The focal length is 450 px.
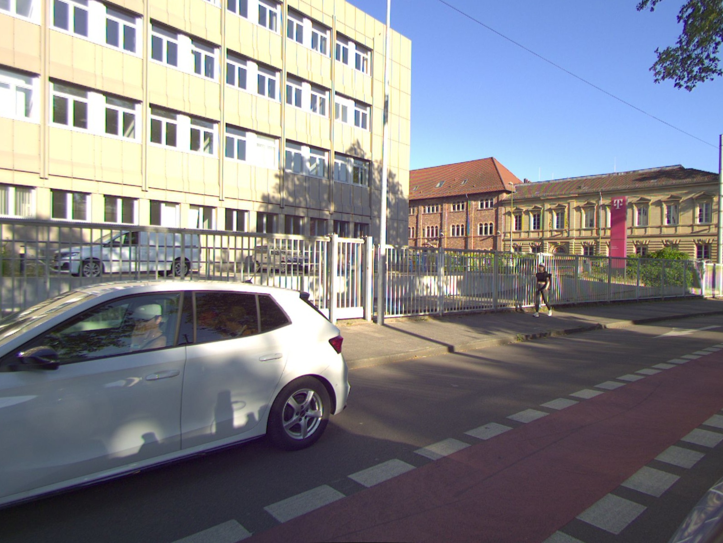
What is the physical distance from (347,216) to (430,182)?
37.7 m

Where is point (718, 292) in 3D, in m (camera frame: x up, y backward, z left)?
(-1.15, -25.11, -20.05)

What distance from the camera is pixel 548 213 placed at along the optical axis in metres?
56.0

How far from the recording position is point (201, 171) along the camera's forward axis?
2779 centimetres

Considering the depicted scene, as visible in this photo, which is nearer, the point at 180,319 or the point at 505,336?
the point at 180,319

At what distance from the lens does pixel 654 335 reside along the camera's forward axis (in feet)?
35.4

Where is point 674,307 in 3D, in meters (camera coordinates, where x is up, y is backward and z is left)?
(-1.35, -17.47, -12.22)

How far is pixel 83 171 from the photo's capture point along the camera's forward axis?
2311cm

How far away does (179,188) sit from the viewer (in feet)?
87.5

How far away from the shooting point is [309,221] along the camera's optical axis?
33.8 metres

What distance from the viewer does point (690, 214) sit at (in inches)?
1805

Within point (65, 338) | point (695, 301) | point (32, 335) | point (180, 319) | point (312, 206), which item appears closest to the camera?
point (32, 335)

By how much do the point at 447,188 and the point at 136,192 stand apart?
49518 mm

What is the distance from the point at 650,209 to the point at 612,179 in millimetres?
6342

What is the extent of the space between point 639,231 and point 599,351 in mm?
48284

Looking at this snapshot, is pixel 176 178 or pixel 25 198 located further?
pixel 176 178

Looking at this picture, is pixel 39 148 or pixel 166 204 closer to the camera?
pixel 39 148

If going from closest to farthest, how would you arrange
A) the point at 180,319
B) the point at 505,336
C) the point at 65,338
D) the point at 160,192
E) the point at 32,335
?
the point at 32,335
the point at 180,319
the point at 65,338
the point at 505,336
the point at 160,192

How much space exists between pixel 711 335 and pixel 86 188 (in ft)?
87.1

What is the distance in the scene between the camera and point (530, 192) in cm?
5837

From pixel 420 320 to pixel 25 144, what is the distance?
843 inches

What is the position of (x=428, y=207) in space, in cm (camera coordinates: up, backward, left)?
(944, -6925, -1031)

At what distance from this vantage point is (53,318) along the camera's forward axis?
284 centimetres
